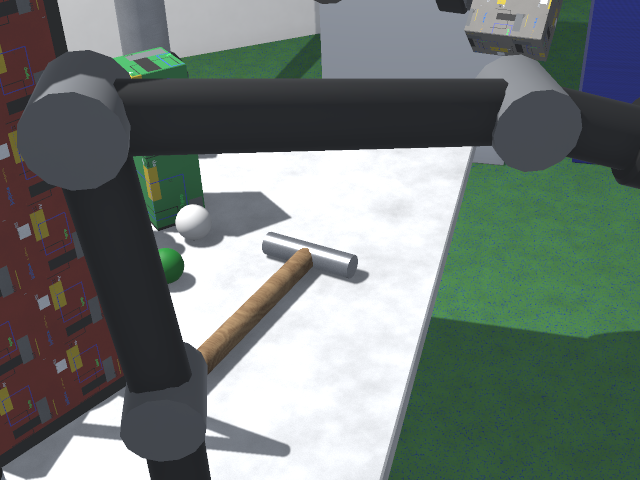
What's the straight distance from the ball located at 193,222 over to point 354,14?
1479 mm
Let me know the depth of the hammer located at 275,289.
864 mm
500 mm — is the ball located at 193,222 closer than that to the camera?
No
please estimate depth for point 423,37
2274 mm
Is the distance from the camera to point 178,208 greater than the distance to point 354,14?
No
Which is farther out, point 243,235 or point 422,425?
Point 422,425
Could you work out the distance between point 422,425 and the hammer located at 275,289?
798 mm
